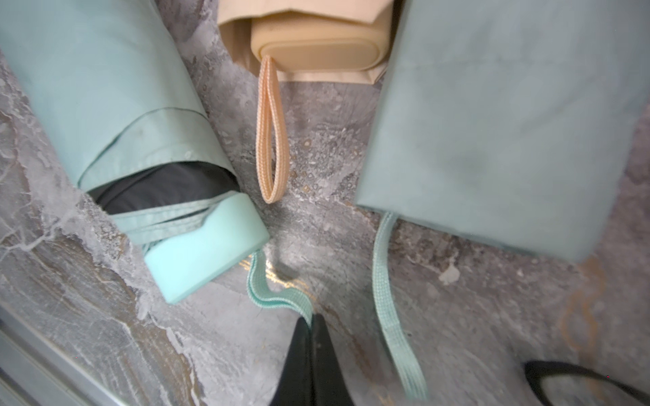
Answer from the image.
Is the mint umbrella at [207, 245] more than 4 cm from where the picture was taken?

Yes

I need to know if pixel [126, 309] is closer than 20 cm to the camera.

Yes

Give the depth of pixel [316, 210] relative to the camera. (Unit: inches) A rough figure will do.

It's about 4 in away.

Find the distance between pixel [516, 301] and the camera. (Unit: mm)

Its depth is about 91 mm.

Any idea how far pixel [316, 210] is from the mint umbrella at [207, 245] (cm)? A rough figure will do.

5 cm

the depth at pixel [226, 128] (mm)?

That's 117 mm.

